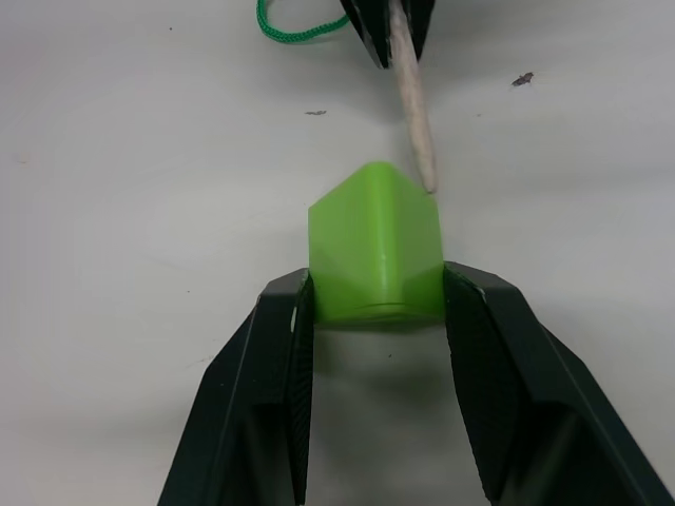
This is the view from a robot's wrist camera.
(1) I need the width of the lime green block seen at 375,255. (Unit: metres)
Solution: About 0.030 metres
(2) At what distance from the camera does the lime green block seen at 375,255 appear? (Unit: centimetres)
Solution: About 8.1 centimetres
